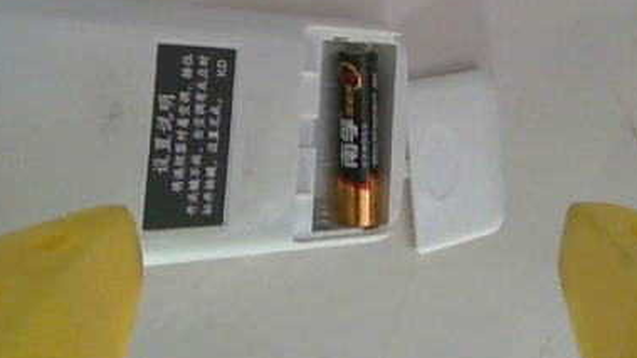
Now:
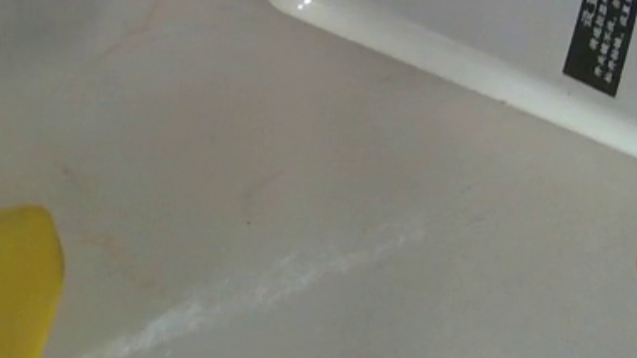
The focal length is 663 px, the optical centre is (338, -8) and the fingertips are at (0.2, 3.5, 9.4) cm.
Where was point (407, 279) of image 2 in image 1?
out of view
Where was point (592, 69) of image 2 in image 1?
[183, 211]
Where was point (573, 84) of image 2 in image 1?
[160, 235]
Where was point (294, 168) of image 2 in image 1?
out of view
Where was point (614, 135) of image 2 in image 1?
[245, 248]
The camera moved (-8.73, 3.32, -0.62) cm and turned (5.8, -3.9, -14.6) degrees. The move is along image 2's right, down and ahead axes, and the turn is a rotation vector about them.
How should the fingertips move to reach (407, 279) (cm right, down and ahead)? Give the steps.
Match in image 1: out of view, so can't triangulate
Estimated depth ≈ 13.6 cm
Right of the camera = (x − centre x) × depth / focal length = (407 − 338) × 13.6 / 663 = 1.4 cm
Down from the camera = (y − centre y) × depth / focal length = (279 − (-8)) × 13.6 / 663 = 5.9 cm
Offset = (right, down, depth) − fingertips = (1.4, 5.9, 13.6) − (0.2, 3.5, 9.4) = (1.2, 2.4, 4.2) cm
Between the fingers? no
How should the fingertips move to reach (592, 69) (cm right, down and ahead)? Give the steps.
Match in image 1: (183, 211)
Lens distortion: small
With the camera's turn undone = (183, 211) rotated by (-5.8, 3.9, 14.6) degrees = (165, 241)
Disparity in x = 165 − 592 = -427 px
Pixels from centre = 165 − 338 = -173 px
Depth = (focal length × move right − pixels from centre × move ahead) / disparity = (663 × (-8.73) − (-173) × (-0.62)) / (-427) = (-5787.99 − 107.26) / (-427) = -5895.25 / (-427) = 13.8 cm
Right of the camera = (x − centre x) × depth / focal length = (592 − 338) × 13.8 / 663 = 5.3 cm
Down from the camera = (y − centre y) × depth / focal length = (69 − (-8)) × 13.8 / 663 = 1.6 cm
Offset = (right, down, depth) − fingertips = (5.3, 1.6, 13.8) − (0.2, 3.5, 9.4) = (5.1, -1.9, 4.4) cm
Between the fingers? no
